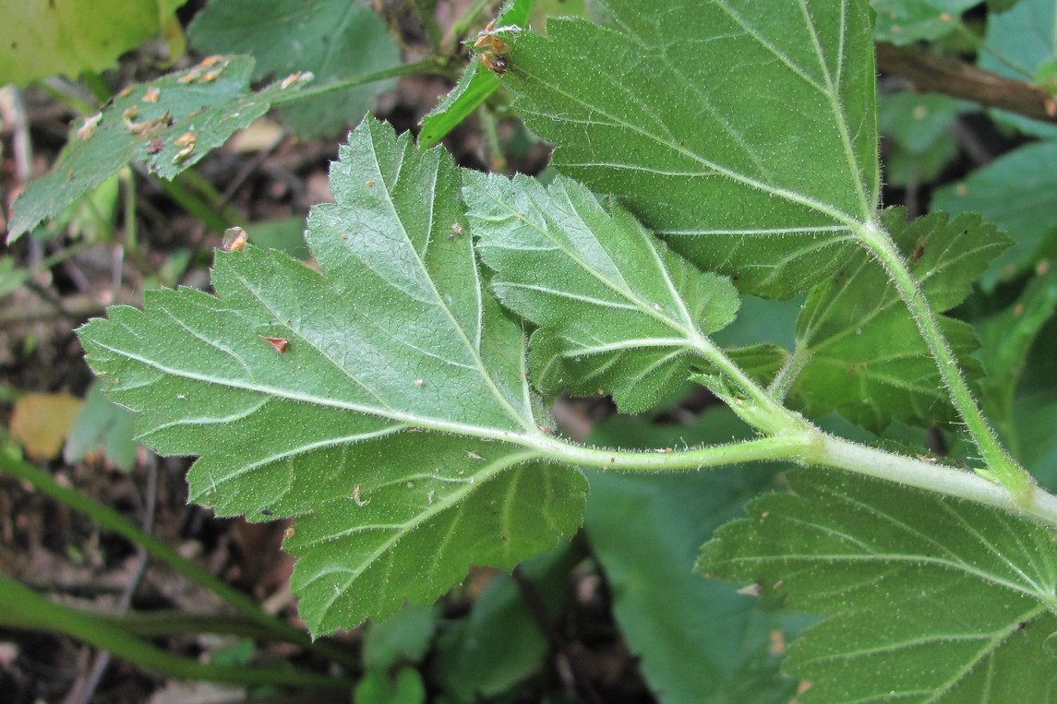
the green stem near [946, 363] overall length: 3.3 cm.
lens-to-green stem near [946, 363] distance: 13.7 cm.
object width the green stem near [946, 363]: 0.2 cm.
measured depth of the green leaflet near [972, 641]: 15.5 cm.
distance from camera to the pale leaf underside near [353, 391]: 13.7 cm.
